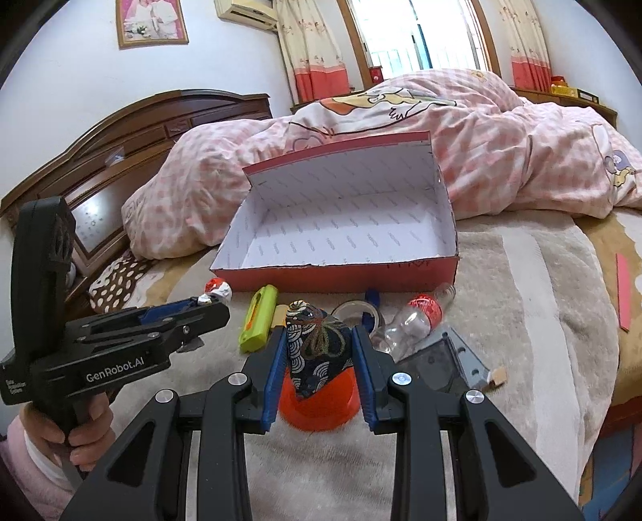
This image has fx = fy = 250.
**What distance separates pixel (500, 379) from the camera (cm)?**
13 centimeters.

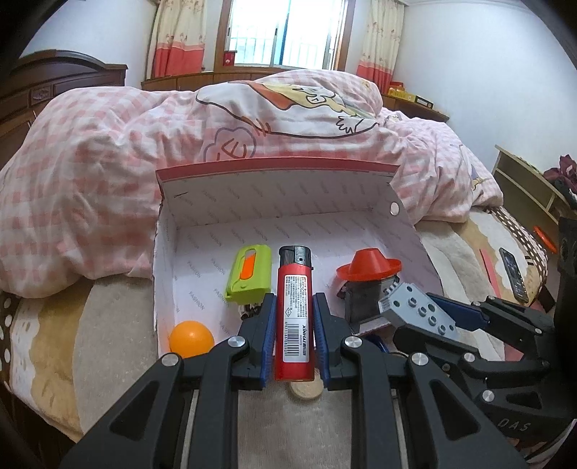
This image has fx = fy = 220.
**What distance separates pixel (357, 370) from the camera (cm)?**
7 centimeters.

